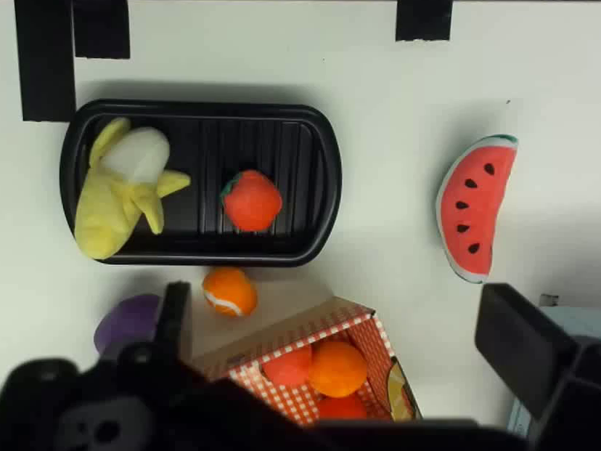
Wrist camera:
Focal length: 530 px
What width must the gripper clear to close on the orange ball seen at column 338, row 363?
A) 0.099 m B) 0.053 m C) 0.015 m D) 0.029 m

B

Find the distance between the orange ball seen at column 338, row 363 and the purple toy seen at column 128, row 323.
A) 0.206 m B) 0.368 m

A

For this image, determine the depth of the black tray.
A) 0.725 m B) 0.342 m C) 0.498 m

C

